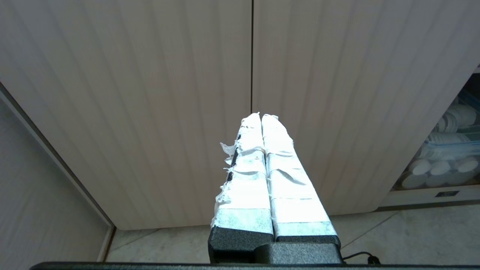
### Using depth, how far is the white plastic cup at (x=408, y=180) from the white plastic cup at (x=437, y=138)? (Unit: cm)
17.8

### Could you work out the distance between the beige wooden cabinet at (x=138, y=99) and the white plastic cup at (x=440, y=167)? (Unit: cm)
89.0

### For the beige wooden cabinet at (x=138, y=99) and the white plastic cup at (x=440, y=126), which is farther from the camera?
white plastic cup

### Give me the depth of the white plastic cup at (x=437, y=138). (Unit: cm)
70.4

